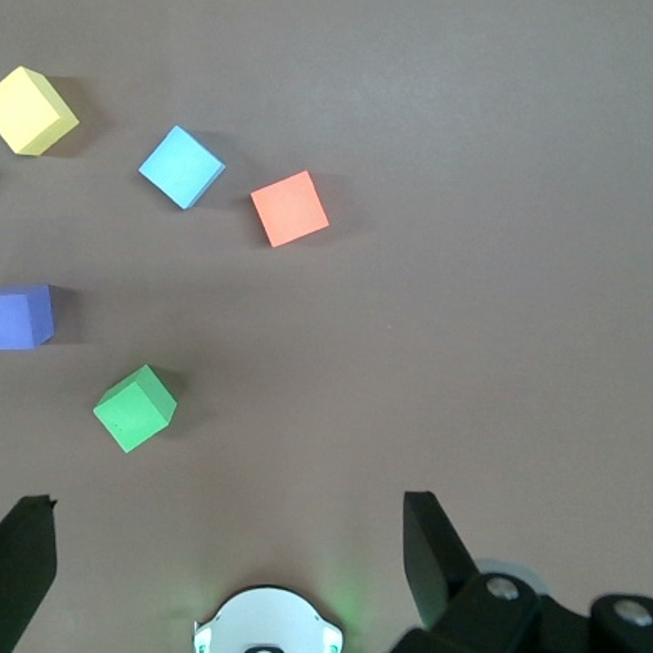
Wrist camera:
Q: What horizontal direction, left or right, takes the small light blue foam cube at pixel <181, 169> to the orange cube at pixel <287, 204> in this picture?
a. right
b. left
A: a
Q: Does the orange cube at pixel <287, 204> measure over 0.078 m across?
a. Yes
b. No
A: b
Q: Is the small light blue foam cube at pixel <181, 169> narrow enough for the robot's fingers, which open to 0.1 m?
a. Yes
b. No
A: a
